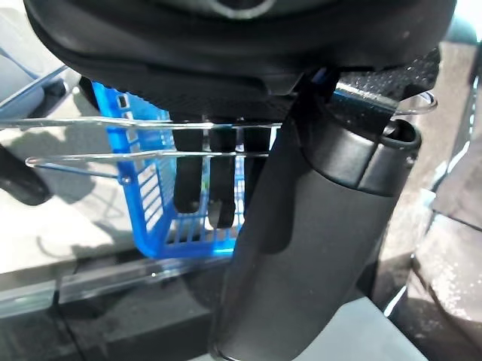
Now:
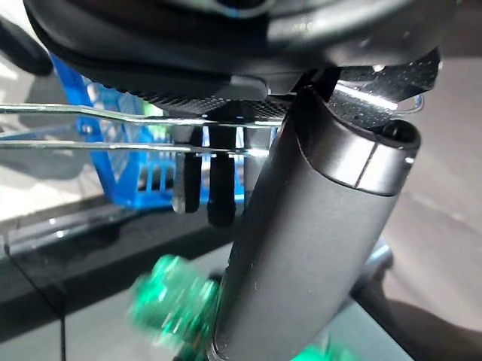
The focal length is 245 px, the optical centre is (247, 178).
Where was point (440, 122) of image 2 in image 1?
out of view
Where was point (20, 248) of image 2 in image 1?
[70, 297]
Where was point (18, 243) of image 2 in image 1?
[69, 290]
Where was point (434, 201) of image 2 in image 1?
out of view
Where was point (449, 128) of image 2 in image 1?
out of view
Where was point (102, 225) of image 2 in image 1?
[157, 278]
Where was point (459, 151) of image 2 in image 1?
out of view
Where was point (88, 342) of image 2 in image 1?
out of view
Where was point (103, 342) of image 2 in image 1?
out of view
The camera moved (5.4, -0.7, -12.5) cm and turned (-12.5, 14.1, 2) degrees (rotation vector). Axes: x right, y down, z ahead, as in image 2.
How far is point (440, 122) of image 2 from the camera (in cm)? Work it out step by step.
In image 1: out of view, so can't triangulate
Depth ≈ 63.6 cm
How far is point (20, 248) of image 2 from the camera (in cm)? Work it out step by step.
In image 1: (70, 297)
Lens distortion: small
Corrected for the turn = (70, 297) rotated by (12.5, -14.1, -2) degrees = (-15, 264)
Disparity in x = -15 - 20 = -35 px
Pixels from centre = -15 - 247 = -262 px
Depth = (focal length * move right - pixels from centre * move ahead) / disparity = (245 * 5.4 - (-262) * (-12.5)) / (-35) = (1323 - 3275) / (-35) = -1952 / (-35) = 55.8 cm
